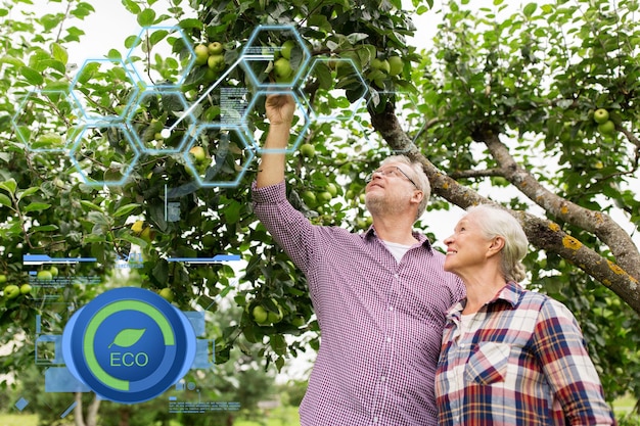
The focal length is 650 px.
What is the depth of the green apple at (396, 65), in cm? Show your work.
Edge pixels: (395, 55), (395, 75)
Actual size ≈ 4.6 cm
Size in pixels = 75 − 55 = 20 px
Depth = focal length × actual size ÷ size in pixels = 650 × 4.6 ÷ 20 = 149.5 cm
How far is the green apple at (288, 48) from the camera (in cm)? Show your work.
Edge pixels: (290, 40), (284, 58)
Actual size ≈ 3.7 cm
Size in pixels = √((290 − 284)² + (58 − 40)²) = 19 px
Depth = focal length × actual size ÷ size in pixels = 650 × 3.7 ÷ 19 = 126.6 cm
